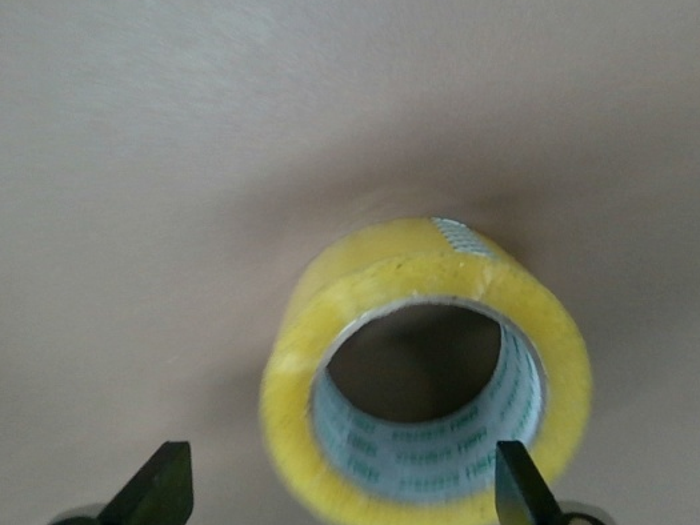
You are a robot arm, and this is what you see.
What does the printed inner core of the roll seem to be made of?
Cardboard or paper
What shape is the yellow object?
A ring with a round hole
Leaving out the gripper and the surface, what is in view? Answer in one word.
Tape
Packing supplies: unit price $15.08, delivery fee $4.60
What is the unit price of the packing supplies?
The unit price is $15.08.
From where the camera sits, does the surface at [331, 435] lie nearer than the tape at [348, 293]? Reply YES or NO.
NO
